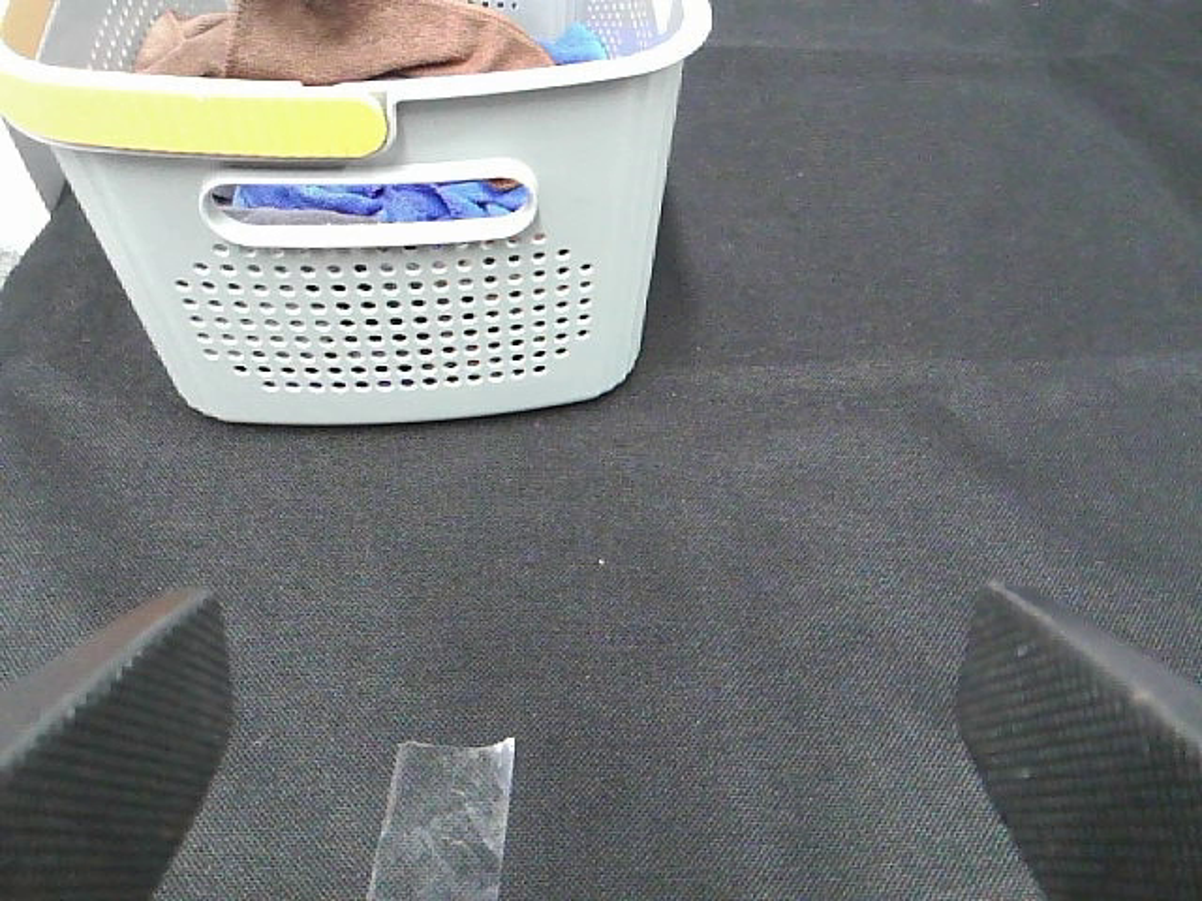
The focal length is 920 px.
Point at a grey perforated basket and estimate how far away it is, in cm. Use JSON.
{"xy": [404, 320], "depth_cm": 40.1}
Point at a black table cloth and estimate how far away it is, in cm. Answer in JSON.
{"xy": [639, 751], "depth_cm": 36.1}
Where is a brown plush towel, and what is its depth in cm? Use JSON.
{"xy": [348, 38], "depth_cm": 48.6}
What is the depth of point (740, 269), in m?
0.548
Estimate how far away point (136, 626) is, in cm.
10.3
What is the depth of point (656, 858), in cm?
33.5
